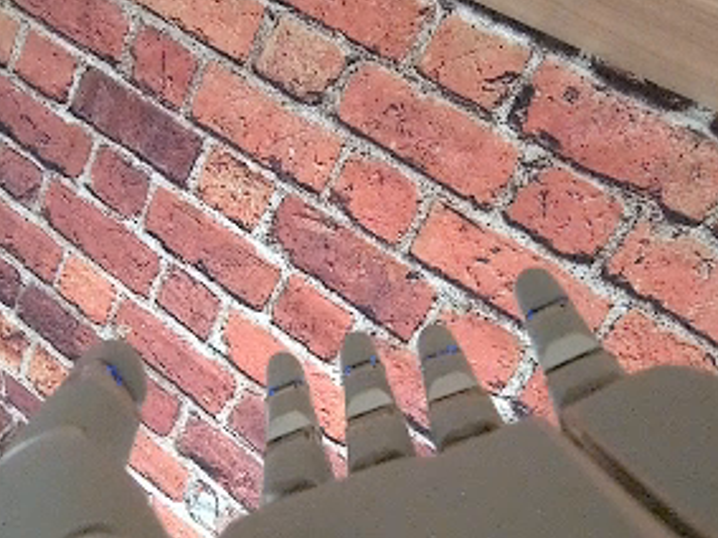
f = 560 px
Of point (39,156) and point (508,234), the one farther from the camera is point (39,156).
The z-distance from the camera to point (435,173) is 22.2 inches.
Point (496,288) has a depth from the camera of 21.9 inches.
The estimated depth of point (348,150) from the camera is 23.0 inches.
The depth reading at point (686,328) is 20.5 inches.
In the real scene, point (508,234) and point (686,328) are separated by 6.5 inches, point to point.
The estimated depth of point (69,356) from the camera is 27.9 inches.
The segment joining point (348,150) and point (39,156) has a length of 16.2 inches.
